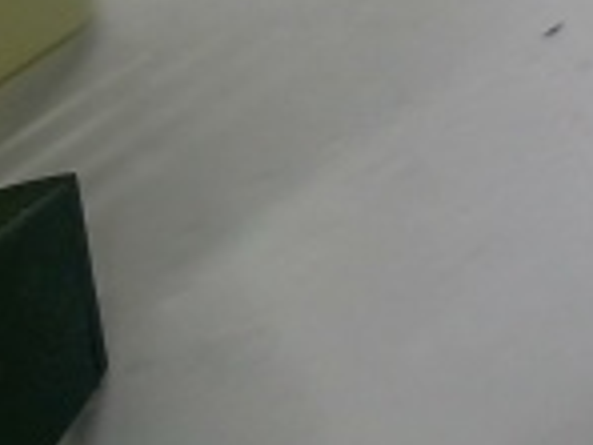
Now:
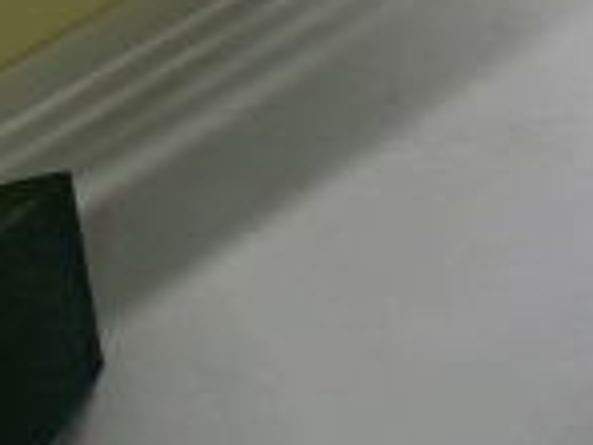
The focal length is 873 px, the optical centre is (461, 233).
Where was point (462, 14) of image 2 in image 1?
[158, 214]
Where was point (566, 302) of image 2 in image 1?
out of view
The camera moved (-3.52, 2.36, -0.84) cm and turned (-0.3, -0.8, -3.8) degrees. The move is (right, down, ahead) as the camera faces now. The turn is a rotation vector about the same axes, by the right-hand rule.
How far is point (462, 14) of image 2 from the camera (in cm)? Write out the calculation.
In image 1: (158, 214)
Lens distortion: small
With the camera's turn undone = (158, 214) rotated by (0.3, 0.8, 3.8) degrees = (174, 190)
Shift in x = 174 - 462 = -288 px
Pixels from centre = 174 - 461 = -287 px
Depth = (focal length × move right - pixels from centre × move ahead) / shift = (873 × (-3.52) - (-287) × (-0.84)) / (-288) = (-3072.96 - 241.08) / (-288) = -3314.04 / (-288) = 11.5 cm
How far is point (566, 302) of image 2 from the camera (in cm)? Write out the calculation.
In image 1: out of view, so can't triangulate
Depth by eye ≈ 9.9 cm
